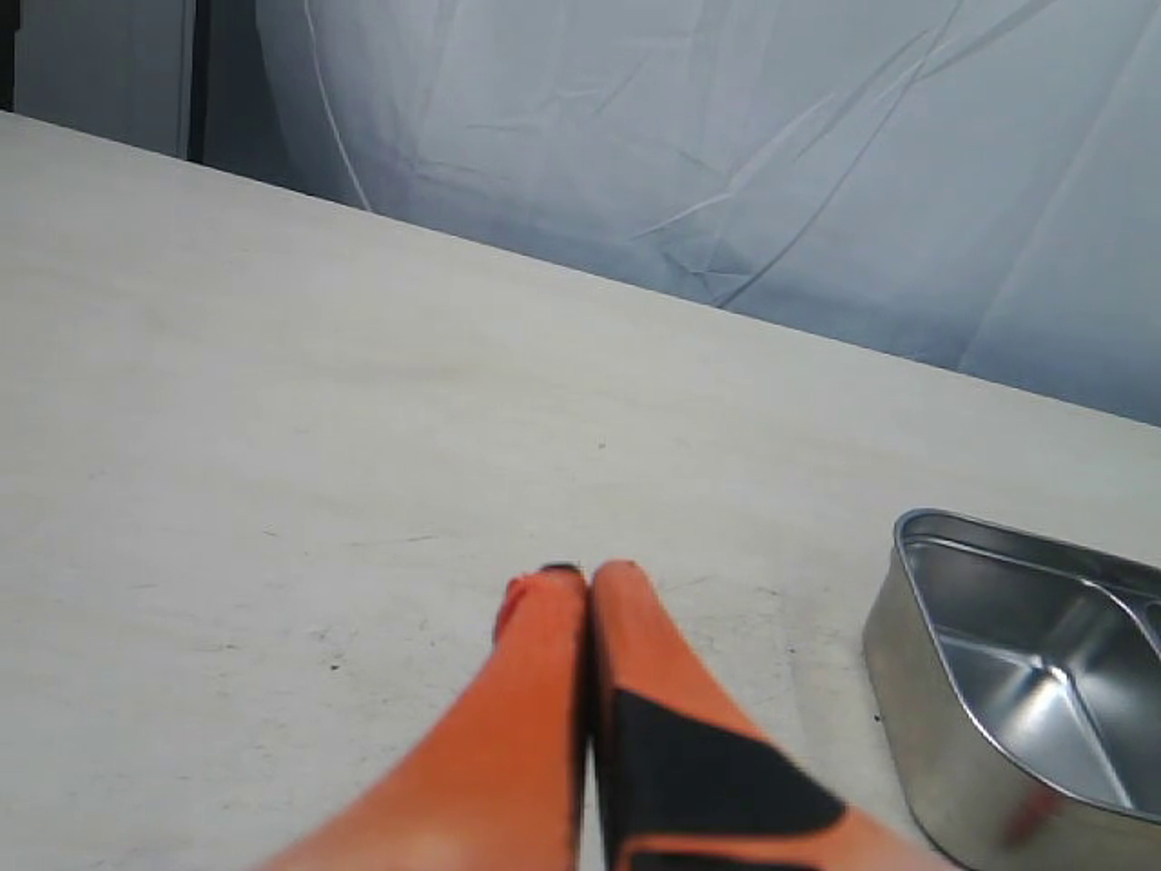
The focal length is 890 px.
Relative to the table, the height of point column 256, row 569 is 0.000 m.
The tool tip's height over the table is 0.179 m.
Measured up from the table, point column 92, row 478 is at 0.000 m.
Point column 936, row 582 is 0.029 m above the table.
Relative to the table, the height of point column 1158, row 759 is 0.023 m.
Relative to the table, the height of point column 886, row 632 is 0.029 m.
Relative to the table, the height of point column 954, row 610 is 0.016 m.
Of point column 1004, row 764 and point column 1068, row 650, point column 1004, row 764 is higher.
